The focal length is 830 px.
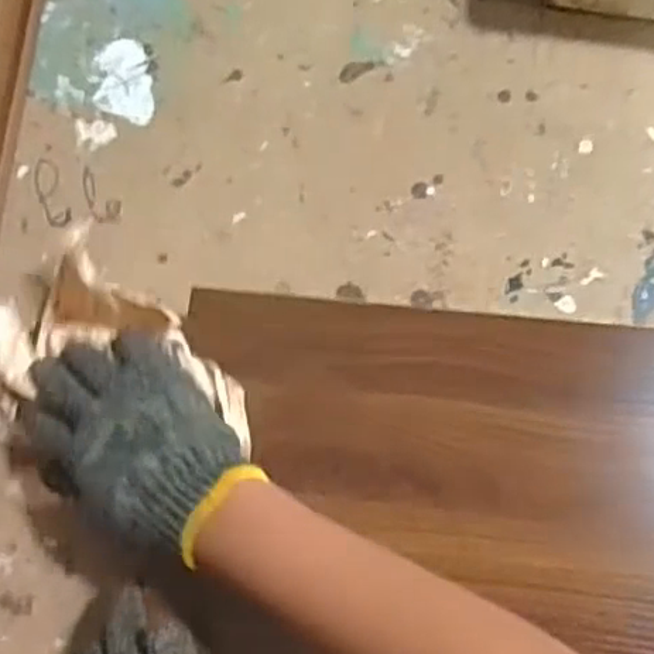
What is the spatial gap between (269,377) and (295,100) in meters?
0.214

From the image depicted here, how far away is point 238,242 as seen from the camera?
0.584 metres

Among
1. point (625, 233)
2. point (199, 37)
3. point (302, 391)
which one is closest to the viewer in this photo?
point (302, 391)

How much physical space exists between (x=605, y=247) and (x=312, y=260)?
194 millimetres

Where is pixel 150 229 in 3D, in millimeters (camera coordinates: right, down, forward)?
(-123, -66, 589)

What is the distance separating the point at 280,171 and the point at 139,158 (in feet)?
0.335

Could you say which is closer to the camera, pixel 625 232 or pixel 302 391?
pixel 302 391

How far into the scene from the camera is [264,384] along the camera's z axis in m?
0.498

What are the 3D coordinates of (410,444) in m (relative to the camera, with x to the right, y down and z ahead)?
(0.048, 0.068, 0.477)

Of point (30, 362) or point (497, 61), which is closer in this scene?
point (30, 362)

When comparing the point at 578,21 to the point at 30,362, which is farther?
the point at 578,21

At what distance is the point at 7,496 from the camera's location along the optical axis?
541mm

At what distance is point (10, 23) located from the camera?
0.595 metres

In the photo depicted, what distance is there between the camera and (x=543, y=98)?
59.5 cm

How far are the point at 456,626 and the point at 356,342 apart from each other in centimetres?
20.6

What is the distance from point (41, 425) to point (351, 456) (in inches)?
7.48

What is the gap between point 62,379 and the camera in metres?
0.513

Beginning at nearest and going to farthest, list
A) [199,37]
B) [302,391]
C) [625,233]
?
[302,391] → [625,233] → [199,37]

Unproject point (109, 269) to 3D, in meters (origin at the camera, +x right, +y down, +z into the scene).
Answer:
(-0.149, -0.038, 0.578)

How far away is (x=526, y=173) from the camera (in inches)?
22.86

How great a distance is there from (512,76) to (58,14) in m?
0.328

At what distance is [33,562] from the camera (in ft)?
1.743

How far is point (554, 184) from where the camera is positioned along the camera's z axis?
576 mm
